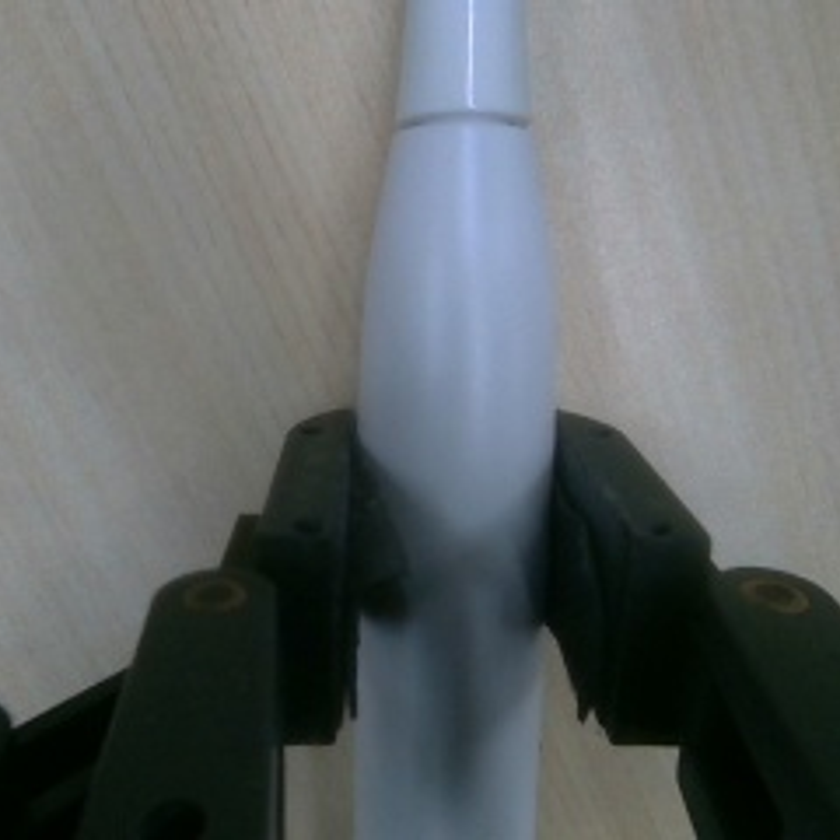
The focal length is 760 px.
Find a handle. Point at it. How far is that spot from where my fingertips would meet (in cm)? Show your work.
Where the fingertips would meet: at (436, 464), depth ≈ 11.2 cm
Handle: at (460, 330), depth ≈ 8.0 cm
Forward = object depth − fingertip depth = 8.0 − 11.2 = -3.2 cm
Right of the fingertips ≈ 0.0 cm
Down from the fingertips ≈ -1.6 cm
Straight-line distance = √(forward² + right² + down²) = √((-3.2)² + 0.0² + (-1.6)²) = 3.6 cm
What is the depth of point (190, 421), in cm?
11.2
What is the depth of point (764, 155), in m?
0.105
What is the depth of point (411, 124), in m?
0.082
